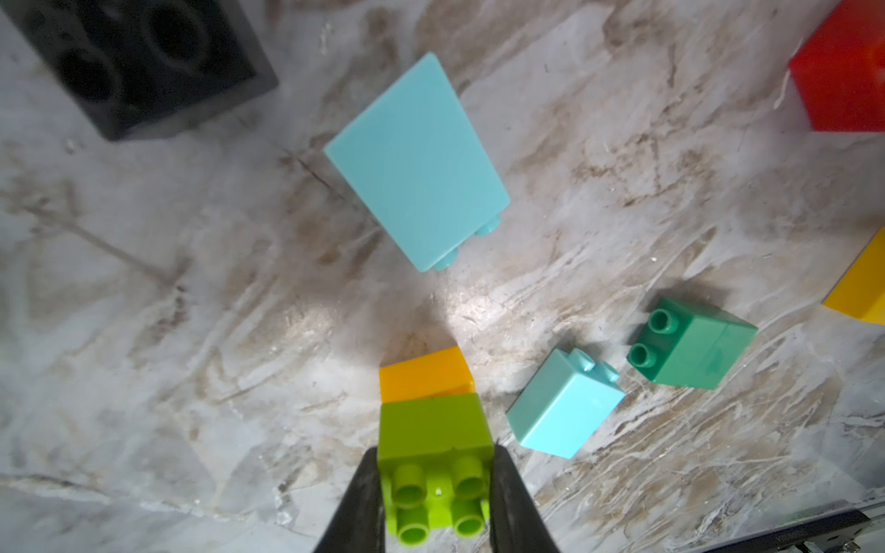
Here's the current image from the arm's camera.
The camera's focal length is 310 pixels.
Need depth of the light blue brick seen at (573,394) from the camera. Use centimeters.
12.4 cm

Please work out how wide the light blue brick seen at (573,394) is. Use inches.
1.7 in

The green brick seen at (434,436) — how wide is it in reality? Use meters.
0.030 m

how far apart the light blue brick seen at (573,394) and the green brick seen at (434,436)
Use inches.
2.6 in

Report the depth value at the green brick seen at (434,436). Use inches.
3.4 in

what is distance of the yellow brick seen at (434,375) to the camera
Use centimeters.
10.9 cm

